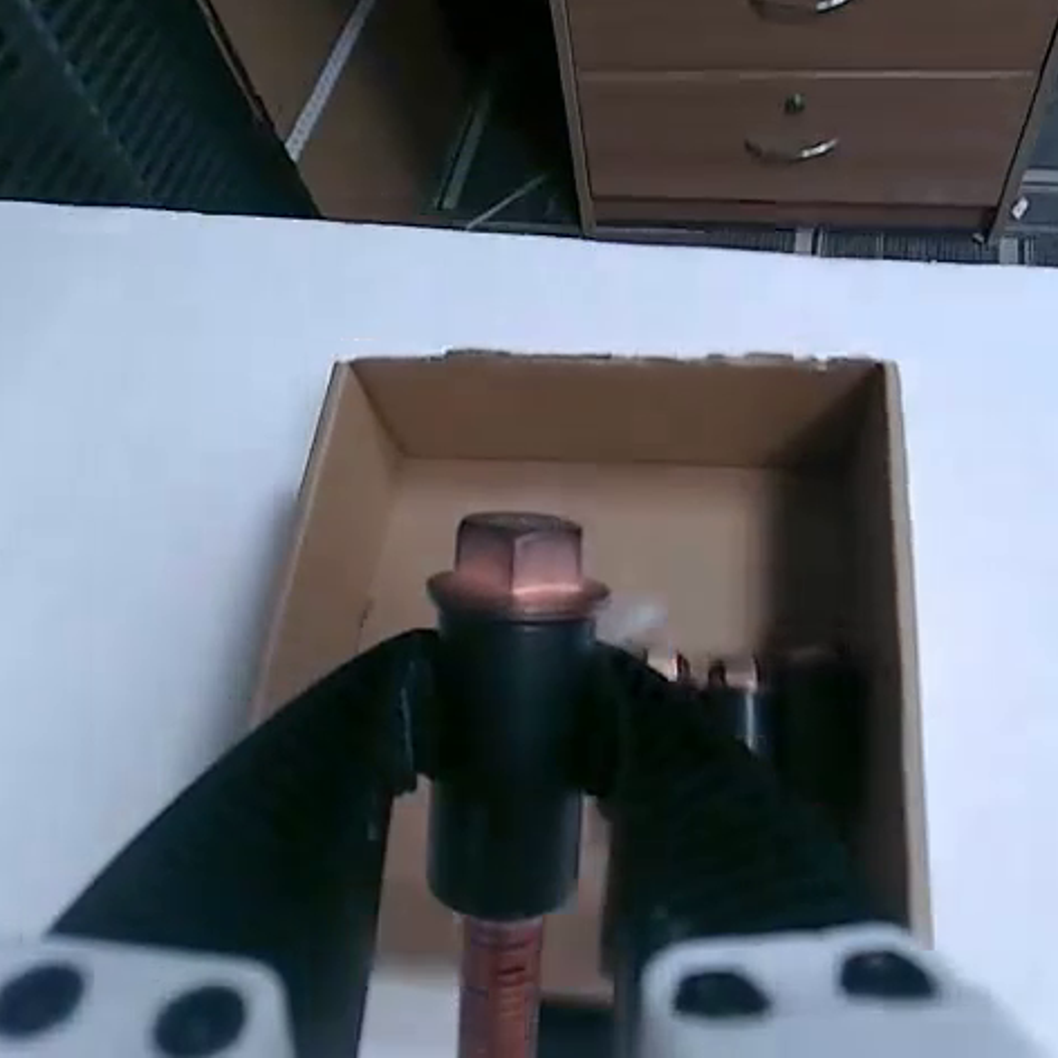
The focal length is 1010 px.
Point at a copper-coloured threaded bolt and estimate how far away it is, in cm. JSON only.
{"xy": [503, 951], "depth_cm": 13.5}
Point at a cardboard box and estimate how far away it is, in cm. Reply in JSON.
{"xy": [736, 487], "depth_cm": 30.6}
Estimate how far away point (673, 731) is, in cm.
11.5
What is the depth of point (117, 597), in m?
0.325
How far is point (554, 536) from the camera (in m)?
0.125
